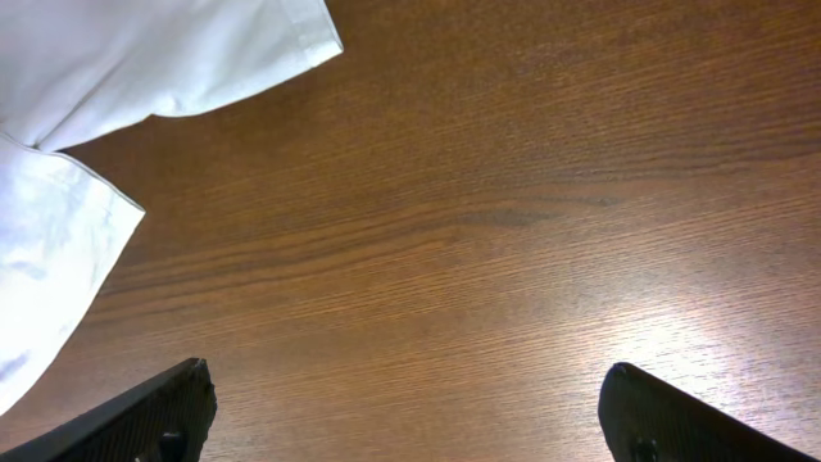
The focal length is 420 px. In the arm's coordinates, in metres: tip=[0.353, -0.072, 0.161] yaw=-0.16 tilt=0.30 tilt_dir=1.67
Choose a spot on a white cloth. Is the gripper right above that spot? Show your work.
White cloth: pixel (112, 62)
Going straight down, the gripper lands at: (430, 247)
Gap right in the image ≈ -0.206 m
Gap up in the image ≈ 0.118 m
Image right, in the arm's axes = (cos(yaw), sin(yaw)) = (cos(-0.16), sin(-0.16)) = (0.987, -0.159)
Image up, in the arm's axes = (-sin(yaw), cos(yaw)) = (0.159, 0.987)
Move = gap right × image right + gap up × image up = -0.206 × (0.987, -0.159) + 0.118 × (0.159, 0.987) = (-0.185, 0.149) m
New position = tip + move = (0.353, -0.072) + (-0.185, 0.149) = (0.168, 0.077) m
Length of the move = √((-0.185)² + 0.149²) = 0.238 m
Lined up (within 0.02 m)? 0.238 ≥ 0.02, so no
